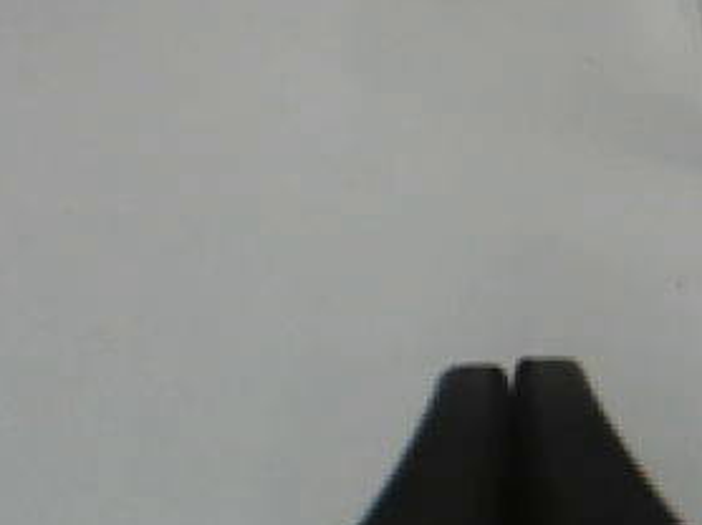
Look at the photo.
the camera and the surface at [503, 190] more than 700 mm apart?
No.
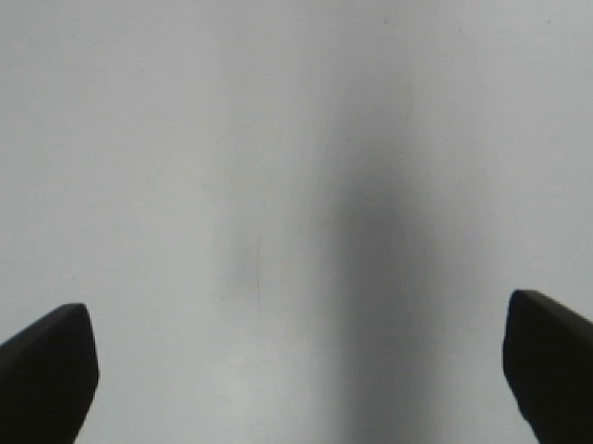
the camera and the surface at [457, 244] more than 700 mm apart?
No.
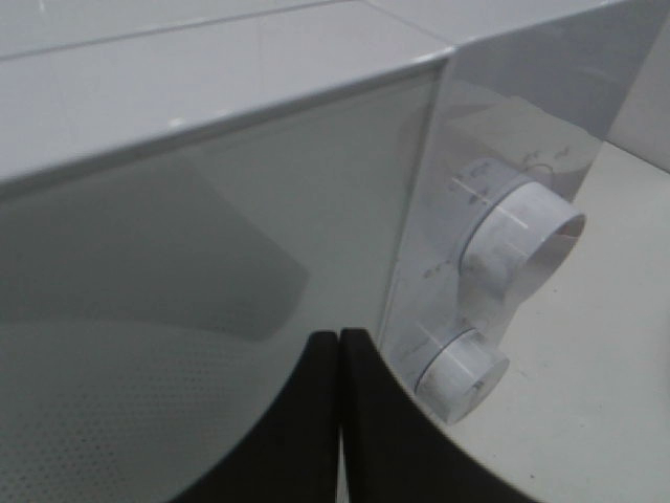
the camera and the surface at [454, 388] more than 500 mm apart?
No.
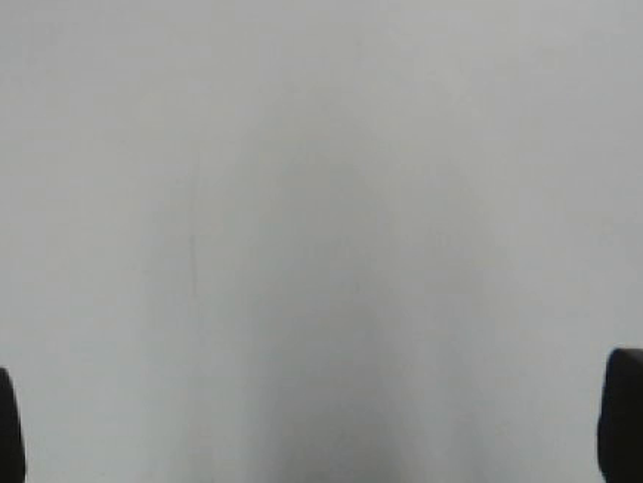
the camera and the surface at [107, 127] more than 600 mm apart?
No.
